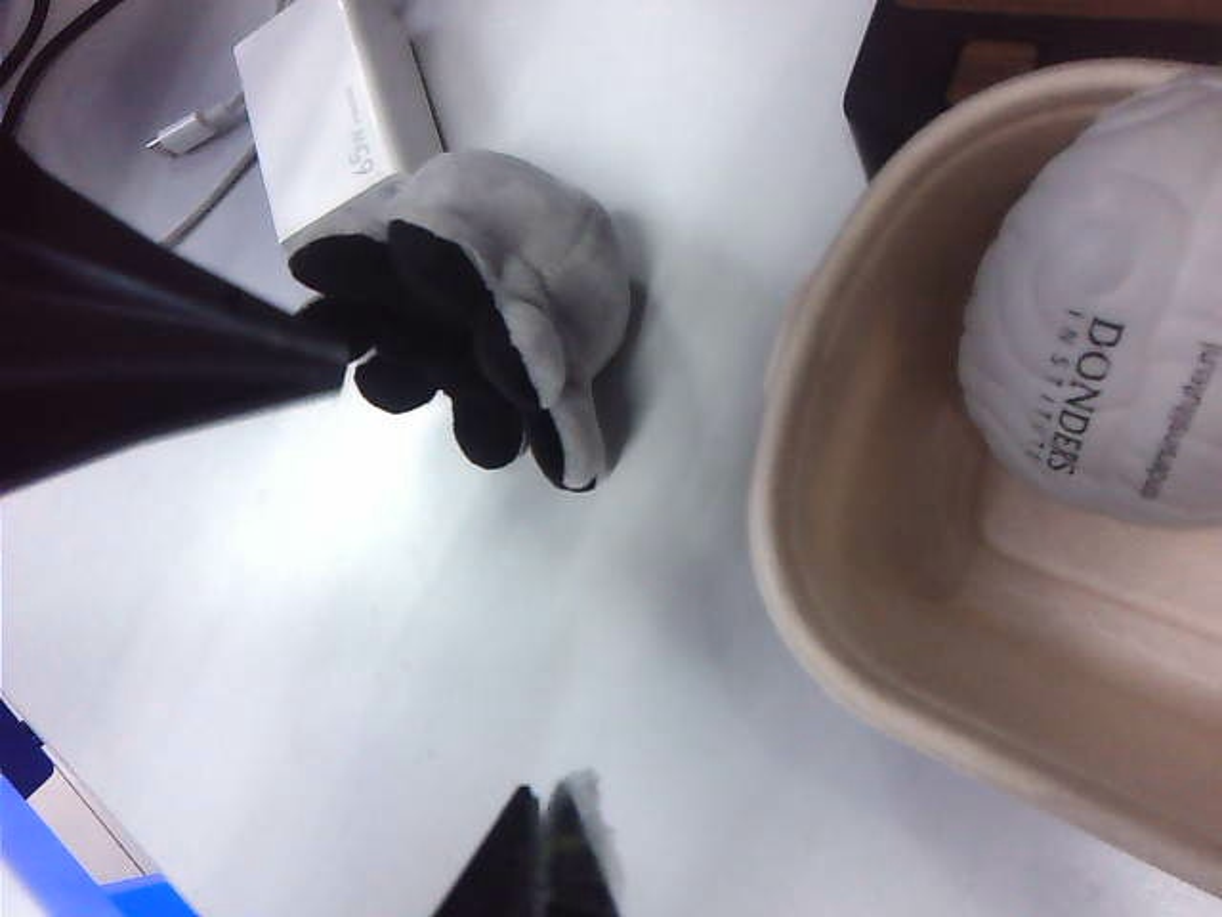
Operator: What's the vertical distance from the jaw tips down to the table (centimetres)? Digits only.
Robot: 11.3
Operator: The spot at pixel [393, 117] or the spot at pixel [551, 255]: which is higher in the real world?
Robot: spot at pixel [551, 255]
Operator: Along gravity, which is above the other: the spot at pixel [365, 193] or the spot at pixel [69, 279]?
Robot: spot at pixel [69, 279]
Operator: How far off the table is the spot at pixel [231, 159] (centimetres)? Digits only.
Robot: 0.0
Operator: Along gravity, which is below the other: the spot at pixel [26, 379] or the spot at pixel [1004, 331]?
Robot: spot at pixel [1004, 331]
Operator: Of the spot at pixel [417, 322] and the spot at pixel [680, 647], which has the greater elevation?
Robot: spot at pixel [417, 322]
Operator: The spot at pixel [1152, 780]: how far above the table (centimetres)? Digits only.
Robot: 3.7
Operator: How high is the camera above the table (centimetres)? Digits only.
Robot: 20.1
